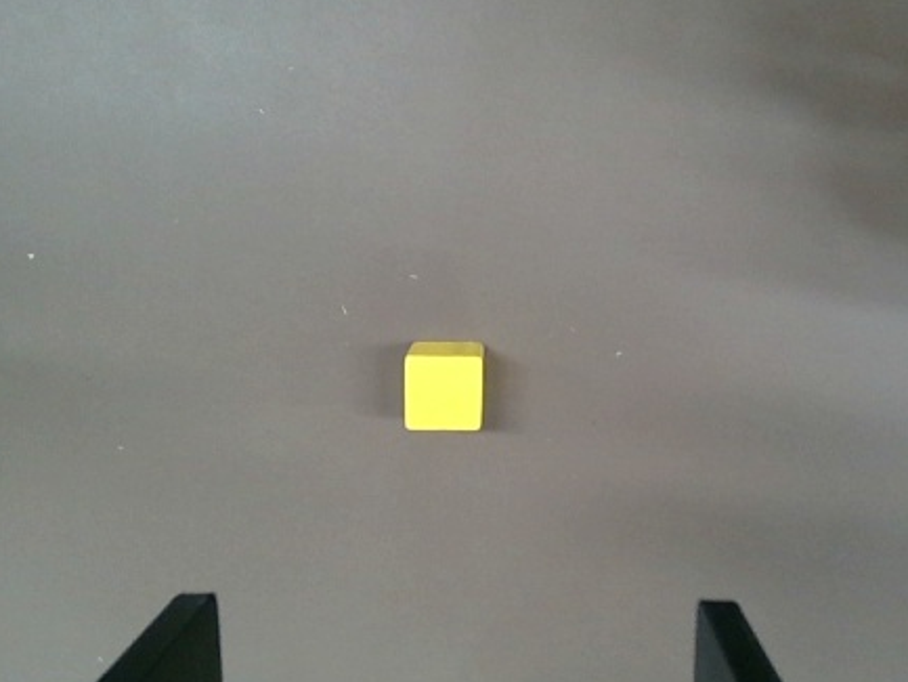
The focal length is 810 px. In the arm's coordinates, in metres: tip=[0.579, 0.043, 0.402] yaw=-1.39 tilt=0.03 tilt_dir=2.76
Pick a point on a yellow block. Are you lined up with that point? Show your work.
Yellow block: pixel (443, 387)
Going straight down, the gripper lands at: (507, 327)
Error right in the image ~ -0.040 m
Error up in the image ~ -0.031 m
Image right, in the arm's axes = (cos(yaw), sin(yaw)) = (cos(-1.39), sin(-1.39)) = (0.180, -0.984)
Image up, in the arm's axes = (-sin(yaw), cos(yaw)) = (0.984, 0.180)
Move = error right * image right + error up * image up = -0.040 * (0.180, -0.984) + (-0.031) * (0.984, 0.180) = (-0.038, 0.034) m
Goal = tip + move = (0.579, 0.043) + (-0.038, 0.034) = (0.541, 0.077) m
Distance to move = sqrt((-0.038)**2 + 0.034**2) = 0.051 m
Lined up (within 0.02 m)? 0.051 >= 0.02, so no
